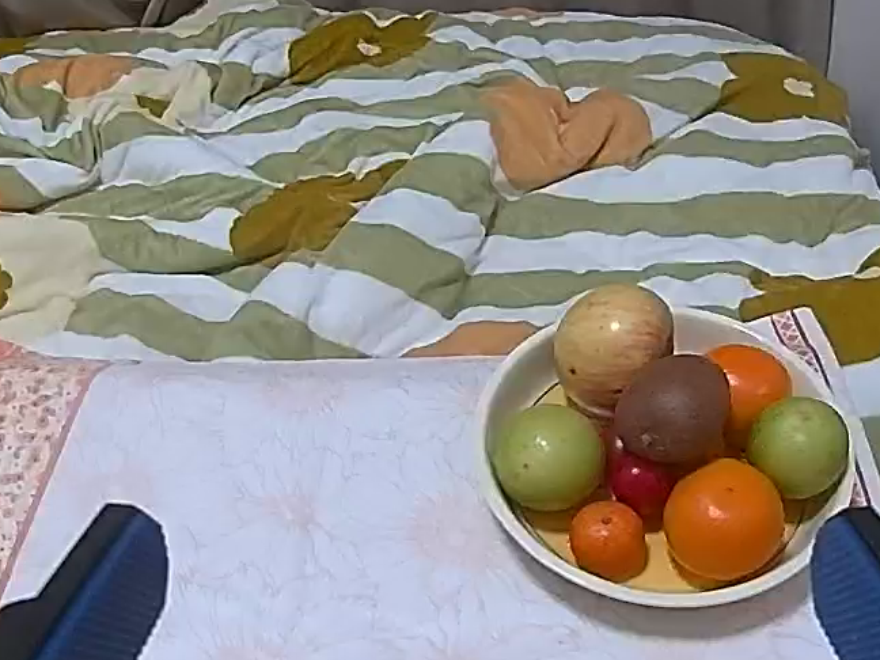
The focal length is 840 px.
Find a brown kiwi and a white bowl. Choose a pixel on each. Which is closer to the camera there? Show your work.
Brown kiwi: at (671, 416), depth ≈ 38.0 cm
White bowl: at (520, 379), depth ≈ 46.4 cm
Depths: 38.0 < 46.4
Closer to the camera: brown kiwi
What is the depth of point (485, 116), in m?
1.007
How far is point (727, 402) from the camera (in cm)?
39.0
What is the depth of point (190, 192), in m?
0.964
